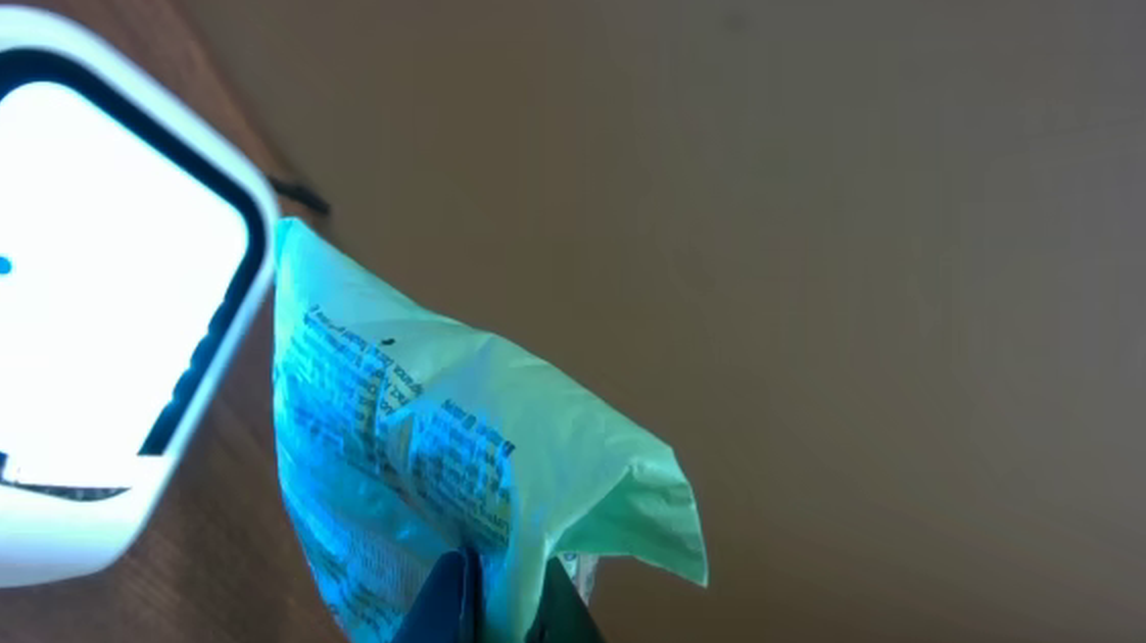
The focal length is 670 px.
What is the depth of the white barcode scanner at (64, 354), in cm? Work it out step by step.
Real size ≈ 12.5 cm
Edges: (64, 19), (64, 576)
Apparent size = 576 - 19 = 557 px
Distance from the camera = focal length * real size / apparent size = 670 * 12.5 / 557 = 15.0 cm
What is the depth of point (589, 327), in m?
0.327
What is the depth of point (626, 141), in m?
0.254
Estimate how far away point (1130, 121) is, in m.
0.199
